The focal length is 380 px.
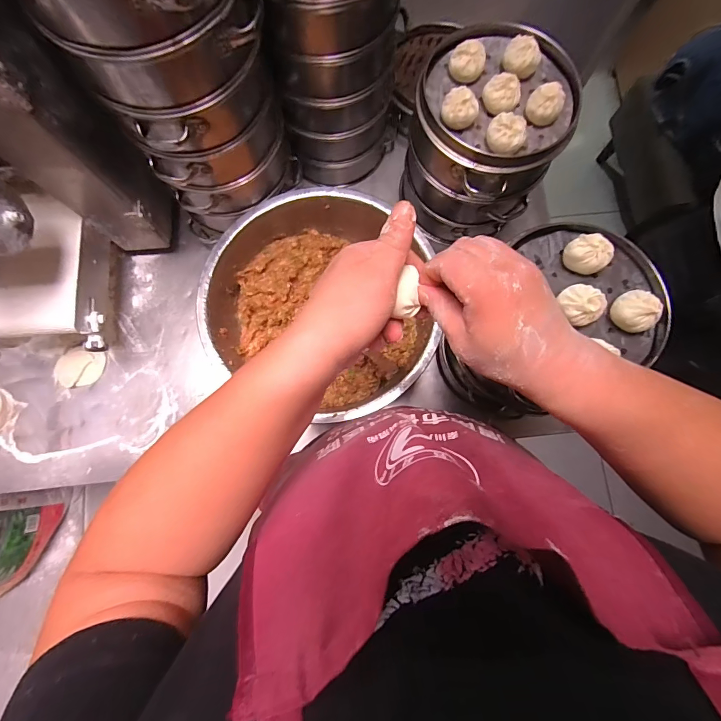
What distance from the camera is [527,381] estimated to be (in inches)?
10.01

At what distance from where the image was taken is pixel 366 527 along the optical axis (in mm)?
228

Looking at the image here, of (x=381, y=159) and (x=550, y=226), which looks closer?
(x=550, y=226)

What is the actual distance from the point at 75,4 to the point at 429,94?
35.2 centimetres

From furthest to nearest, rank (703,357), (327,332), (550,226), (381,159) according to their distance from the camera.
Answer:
1. (703,357)
2. (381,159)
3. (550,226)
4. (327,332)

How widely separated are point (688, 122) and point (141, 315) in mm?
1660

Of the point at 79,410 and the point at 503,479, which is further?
the point at 79,410

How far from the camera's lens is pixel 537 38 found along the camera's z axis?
452 mm

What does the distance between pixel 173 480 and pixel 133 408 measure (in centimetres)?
46.7

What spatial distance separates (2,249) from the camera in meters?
0.44

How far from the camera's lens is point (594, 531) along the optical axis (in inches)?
8.91

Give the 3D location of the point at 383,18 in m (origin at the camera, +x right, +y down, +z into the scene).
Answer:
(0.029, -0.426, 0.469)

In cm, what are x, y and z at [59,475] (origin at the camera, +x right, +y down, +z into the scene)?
(-48.9, 18.7, 61.4)

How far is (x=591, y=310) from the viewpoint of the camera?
14.91 inches

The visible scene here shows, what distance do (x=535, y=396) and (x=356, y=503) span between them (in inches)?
5.58

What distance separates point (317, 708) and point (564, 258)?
436mm

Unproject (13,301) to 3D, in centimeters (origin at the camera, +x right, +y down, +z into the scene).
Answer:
(-51.5, -8.7, 55.9)

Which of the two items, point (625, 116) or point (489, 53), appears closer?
point (489, 53)

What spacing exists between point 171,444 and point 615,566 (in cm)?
27.7

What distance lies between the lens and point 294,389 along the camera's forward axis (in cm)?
24.6

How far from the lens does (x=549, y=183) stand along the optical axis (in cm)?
183.1

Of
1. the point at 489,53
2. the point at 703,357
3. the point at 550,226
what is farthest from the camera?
the point at 703,357

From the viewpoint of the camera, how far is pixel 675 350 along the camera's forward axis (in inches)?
34.63
